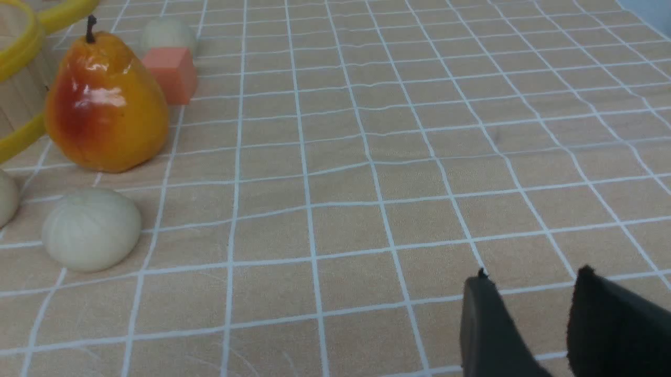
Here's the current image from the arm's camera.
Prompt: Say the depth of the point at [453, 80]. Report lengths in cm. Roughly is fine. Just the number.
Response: 43

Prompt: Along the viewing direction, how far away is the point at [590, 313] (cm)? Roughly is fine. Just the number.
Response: 11

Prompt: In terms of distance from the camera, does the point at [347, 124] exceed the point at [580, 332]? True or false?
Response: True

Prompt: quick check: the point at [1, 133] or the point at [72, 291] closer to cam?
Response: point at [72, 291]

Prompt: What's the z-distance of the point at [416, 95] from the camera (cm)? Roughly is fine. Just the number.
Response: 41

